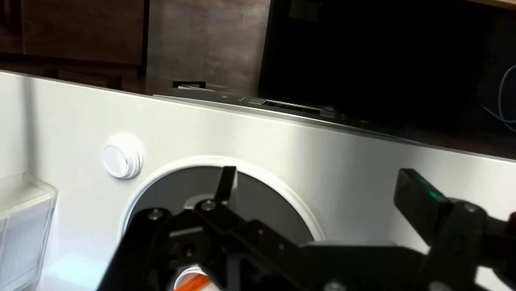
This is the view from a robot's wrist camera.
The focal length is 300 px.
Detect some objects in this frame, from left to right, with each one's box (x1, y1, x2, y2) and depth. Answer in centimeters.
clear plastic container: [0, 173, 57, 291]; 63.6 cm
wooden cabinet: [23, 0, 144, 65]; 121.4 cm
white plastic lid: [101, 134, 144, 179]; 59.1 cm

